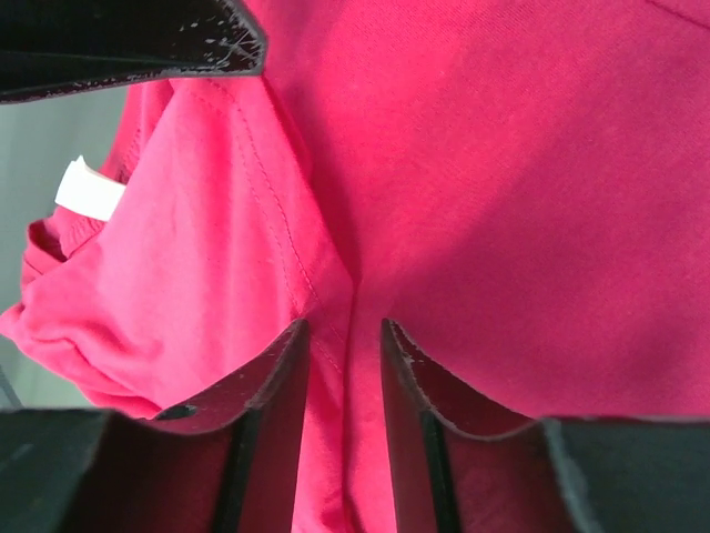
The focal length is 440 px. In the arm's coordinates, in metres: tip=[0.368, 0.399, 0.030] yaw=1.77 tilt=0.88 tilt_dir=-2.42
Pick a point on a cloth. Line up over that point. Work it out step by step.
Cloth: at (479, 172)
Going straight down, the gripper lands at: (351, 326)
Offset right in the image ≈ 0.042 m
Offset up in the image ≈ 0.052 m
Image right, in the arm's axes = (cos(yaw), sin(yaw)) = (cos(1.77), sin(1.77)) = (-0.198, 0.980)
Image up, in the arm's axes = (-sin(yaw), cos(yaw)) = (-0.980, -0.198)
Move = offset right × image right + offset up × image up = 0.042 × (-0.198, 0.980) + 0.052 × (-0.980, -0.198) = (-0.059, 0.031) m
Target = tip + move = (0.368, 0.399) + (-0.059, 0.031) = (0.309, 0.430) m
Length of the move = √((-0.059)² + 0.031²) = 0.067 m
Lined up to begin with (within 0.02 m)? 0.067 ≥ 0.02, so no
